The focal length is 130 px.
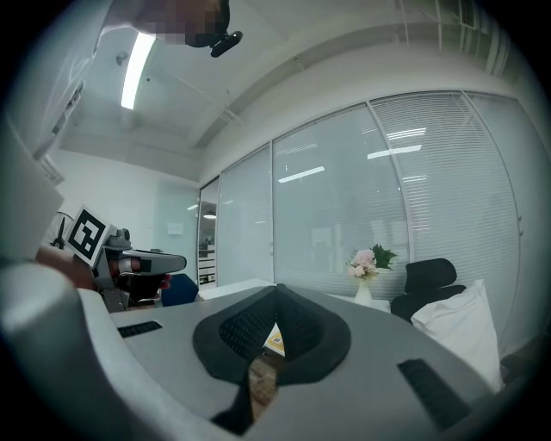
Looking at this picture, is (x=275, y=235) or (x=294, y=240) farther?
(x=275, y=235)

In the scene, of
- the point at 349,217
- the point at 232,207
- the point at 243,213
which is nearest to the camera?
the point at 349,217

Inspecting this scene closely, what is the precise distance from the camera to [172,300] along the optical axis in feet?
3.527

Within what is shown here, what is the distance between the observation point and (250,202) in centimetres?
146.6

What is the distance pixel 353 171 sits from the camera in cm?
84.8

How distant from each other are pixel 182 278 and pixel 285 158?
176.4cm

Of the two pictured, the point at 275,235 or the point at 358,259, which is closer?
the point at 358,259

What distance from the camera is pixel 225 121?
2136mm

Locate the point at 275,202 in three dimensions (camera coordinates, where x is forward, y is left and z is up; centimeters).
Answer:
(125.3, 1.4, 18.0)

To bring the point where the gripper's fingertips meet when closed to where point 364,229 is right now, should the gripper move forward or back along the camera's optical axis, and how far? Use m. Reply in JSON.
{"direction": "forward", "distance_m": 0.667}

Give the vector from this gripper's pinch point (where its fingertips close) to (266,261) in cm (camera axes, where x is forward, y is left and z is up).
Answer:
(112.0, 9.1, -33.5)

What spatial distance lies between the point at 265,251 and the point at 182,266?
109.3 centimetres

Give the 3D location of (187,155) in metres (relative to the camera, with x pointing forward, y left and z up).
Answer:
(2.430, 2.027, 1.499)

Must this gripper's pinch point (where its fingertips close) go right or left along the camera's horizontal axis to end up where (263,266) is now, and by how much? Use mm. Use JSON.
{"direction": "left", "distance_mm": 118}

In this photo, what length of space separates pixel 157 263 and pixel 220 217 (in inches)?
71.72

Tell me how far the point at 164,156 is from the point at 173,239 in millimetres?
1738

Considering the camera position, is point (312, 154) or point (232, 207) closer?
point (312, 154)

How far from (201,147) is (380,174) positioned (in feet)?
11.700

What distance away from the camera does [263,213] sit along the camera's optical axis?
1323 mm

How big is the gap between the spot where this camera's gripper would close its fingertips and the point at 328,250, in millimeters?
903

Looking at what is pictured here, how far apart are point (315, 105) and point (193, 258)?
3124mm

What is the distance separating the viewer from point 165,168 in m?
2.054

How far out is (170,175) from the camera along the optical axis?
2.093m

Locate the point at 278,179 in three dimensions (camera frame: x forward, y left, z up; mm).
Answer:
(1263, -20, 418)

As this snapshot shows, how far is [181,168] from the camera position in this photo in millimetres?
2317

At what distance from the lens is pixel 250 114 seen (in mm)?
1739

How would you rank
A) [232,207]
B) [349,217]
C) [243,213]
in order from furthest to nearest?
[232,207], [243,213], [349,217]
